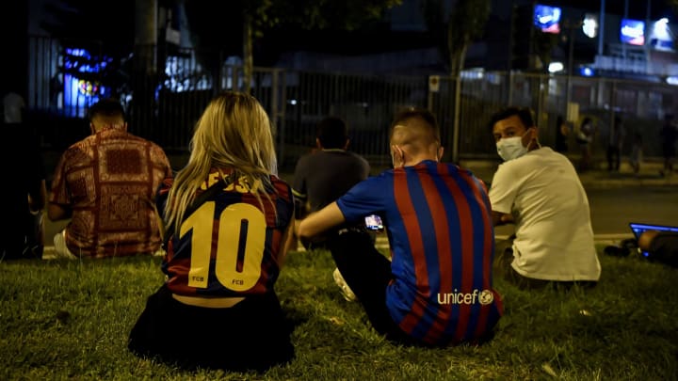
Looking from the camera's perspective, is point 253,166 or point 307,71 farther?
point 307,71

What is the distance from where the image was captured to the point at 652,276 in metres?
6.73

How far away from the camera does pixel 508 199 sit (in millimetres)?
5621

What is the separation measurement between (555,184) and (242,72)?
47.5ft

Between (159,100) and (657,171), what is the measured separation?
14318 mm

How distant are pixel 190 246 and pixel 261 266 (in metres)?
0.33

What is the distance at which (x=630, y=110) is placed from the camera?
25344 mm

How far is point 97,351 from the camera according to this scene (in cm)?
400

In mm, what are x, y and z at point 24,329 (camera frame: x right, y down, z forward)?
(-1649, 729, 4363)

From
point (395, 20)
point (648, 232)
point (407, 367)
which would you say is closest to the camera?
point (648, 232)

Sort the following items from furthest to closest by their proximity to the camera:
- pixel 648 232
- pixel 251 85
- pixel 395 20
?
pixel 395 20, pixel 251 85, pixel 648 232

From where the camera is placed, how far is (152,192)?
5.66 metres

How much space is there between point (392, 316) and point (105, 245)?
251 cm

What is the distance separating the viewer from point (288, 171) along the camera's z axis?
19.2 metres

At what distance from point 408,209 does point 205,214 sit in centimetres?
93

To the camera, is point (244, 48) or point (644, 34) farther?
point (644, 34)

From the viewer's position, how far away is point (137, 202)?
5.62m

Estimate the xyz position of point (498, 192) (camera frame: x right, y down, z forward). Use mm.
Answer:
(1083, 13, 5656)

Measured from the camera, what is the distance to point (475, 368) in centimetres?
407

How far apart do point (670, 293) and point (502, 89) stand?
58.4ft

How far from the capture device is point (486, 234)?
155 inches

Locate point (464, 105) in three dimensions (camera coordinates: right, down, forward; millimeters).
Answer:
(3426, -2310, 22719)
